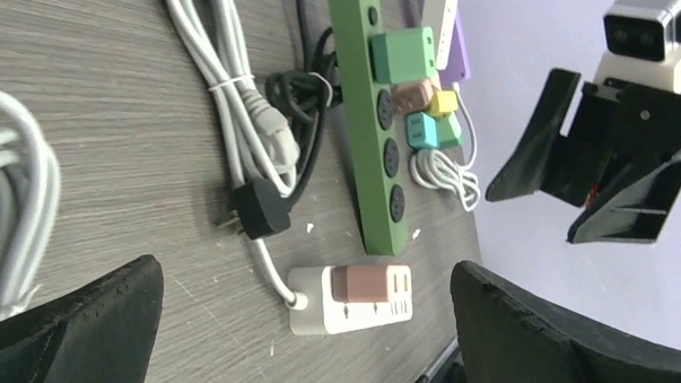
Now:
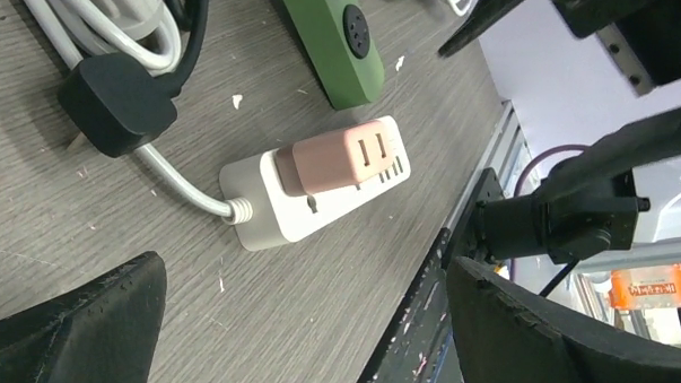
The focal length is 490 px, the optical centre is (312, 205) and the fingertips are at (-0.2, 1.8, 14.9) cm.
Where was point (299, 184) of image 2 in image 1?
[345, 293]
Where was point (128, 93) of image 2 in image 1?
[271, 204]
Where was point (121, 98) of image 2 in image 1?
[268, 206]
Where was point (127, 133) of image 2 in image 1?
[267, 227]
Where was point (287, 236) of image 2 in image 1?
[327, 327]
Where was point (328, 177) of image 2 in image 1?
[367, 293]
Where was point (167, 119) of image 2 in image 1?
[286, 225]
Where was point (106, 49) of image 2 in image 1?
[258, 174]
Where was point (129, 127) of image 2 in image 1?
[270, 224]
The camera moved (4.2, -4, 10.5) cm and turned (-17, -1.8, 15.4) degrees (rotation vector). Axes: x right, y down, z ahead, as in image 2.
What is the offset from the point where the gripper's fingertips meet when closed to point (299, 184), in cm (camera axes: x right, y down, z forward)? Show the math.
In image 1: (345, 293)
Lens distortion: small
With the camera's turn undone = (345, 293) rotated by (17, 1.8, -15.4) degrees = (363, 134)
Shift in x = 363 − 299 = 64 px
Pixels from centre = 363 − 312 = 51 px
Depth = (focal length × move right − pixels from centre × move ahead) ÷ shift = (490 × 4.2 − 51 × 10.5) ÷ 64 = (2058 − 535.5) ÷ 64 = 1522.5 ÷ 64 = 23.8 cm
Right of the camera = (x − centre x) × depth ÷ focal length = (299 − 312) × 23.8 ÷ 490 = -0.6 cm
Down from the camera = (y − centre y) × depth ÷ focal length = (184 − 205) × 23.8 ÷ 490 = -1.0 cm
Offset = (right, down, depth) − fingertips = (-0.6, -1.0, 23.8) − (-0.2, 1.8, 14.9) = (-0.4, -2.8, 8.9) cm
Between the fingers? no
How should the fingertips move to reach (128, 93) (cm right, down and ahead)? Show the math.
In image 1: (271, 204)
Lens distortion: small
With the camera's turn undone = (271, 204) rotated by (17, 1.8, -15.4) degrees = (266, 66)
Shift in x = 266 − 128 = 138 px
Pixels from centre = 266 − 312 = -46 px
Depth = (focal length × move right − pixels from centre × move ahead) ÷ shift = (490 × 4.2 − (-46) × 10.5) ÷ 138 = (2058 − (-483)) ÷ 138 = 2541 ÷ 138 = 18.4 cm
Right of the camera = (x − centre x) × depth ÷ focal length = (128 − 312) × 18.4 ÷ 490 = -6.9 cm
Down from the camera = (y − centre y) × depth ÷ focal length = (93 − 205) × 18.4 ÷ 490 = -4.2 cm
Offset = (right, down, depth) − fingertips = (-6.9, -4.2, 18.4) − (-0.2, 1.8, 14.9) = (-6.7, -6.0, 3.5) cm
Between the fingers? no
